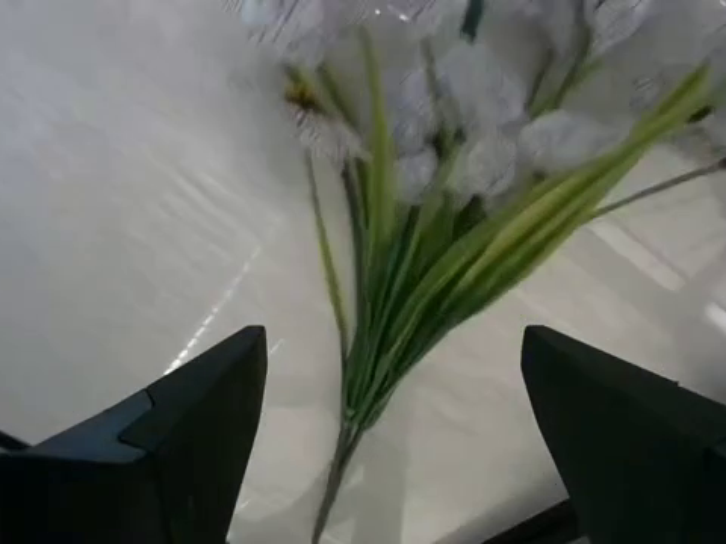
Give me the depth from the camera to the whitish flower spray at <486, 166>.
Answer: 139 millimeters.
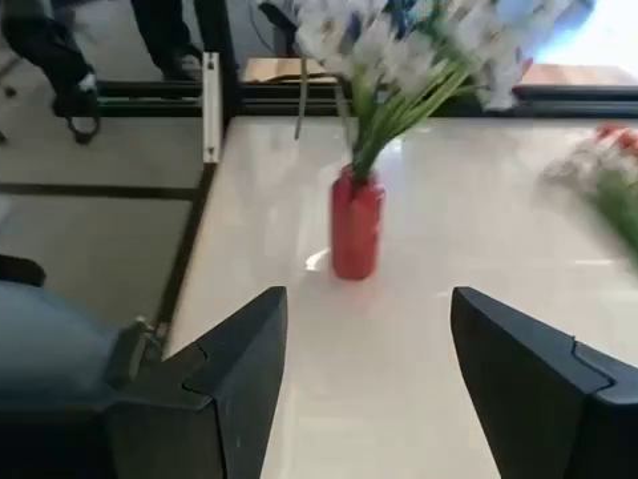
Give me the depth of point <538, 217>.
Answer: 528 millimeters.
